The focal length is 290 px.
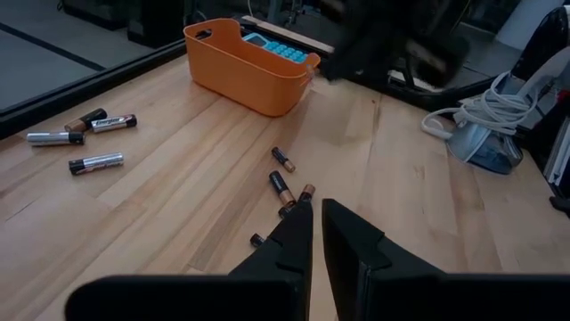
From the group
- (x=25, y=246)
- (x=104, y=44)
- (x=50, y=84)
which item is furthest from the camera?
(x=104, y=44)

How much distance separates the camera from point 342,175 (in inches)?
15.80

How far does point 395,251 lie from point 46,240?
0.293 metres

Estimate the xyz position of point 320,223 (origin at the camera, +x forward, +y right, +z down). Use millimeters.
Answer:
(330, 38, 69)

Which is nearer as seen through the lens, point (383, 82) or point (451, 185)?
point (451, 185)

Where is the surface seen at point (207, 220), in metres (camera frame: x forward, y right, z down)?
(0.296, -0.082, 0.059)

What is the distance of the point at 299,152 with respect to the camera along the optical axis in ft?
1.360

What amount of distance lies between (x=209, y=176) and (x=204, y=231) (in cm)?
7.7

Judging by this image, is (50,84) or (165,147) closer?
(165,147)

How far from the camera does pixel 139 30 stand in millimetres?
2282

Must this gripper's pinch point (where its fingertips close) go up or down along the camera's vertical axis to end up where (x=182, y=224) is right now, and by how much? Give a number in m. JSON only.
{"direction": "down", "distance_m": 0.042}

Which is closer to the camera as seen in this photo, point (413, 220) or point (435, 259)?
point (435, 259)

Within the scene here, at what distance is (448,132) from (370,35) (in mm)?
343

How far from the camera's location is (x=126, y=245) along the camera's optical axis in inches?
10.09

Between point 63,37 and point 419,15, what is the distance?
2692mm

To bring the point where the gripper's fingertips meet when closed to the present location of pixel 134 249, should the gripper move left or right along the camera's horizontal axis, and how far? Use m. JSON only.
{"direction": "left", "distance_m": 0.146}

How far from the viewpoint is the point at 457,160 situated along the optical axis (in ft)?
1.651

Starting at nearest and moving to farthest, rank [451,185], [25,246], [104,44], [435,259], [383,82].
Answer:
[25,246] → [435,259] → [451,185] → [383,82] → [104,44]

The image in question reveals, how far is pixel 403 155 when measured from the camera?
0.477 metres

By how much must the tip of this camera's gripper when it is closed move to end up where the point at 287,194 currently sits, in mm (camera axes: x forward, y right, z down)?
(225, -10, 18)

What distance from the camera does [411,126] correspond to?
0.561 meters

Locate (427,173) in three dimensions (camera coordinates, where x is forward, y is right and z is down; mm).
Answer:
(453, 221, 17)

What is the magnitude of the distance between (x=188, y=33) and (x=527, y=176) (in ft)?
2.118

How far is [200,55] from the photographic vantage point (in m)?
0.444

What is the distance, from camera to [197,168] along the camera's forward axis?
0.346m

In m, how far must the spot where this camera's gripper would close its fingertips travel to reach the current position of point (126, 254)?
0.215
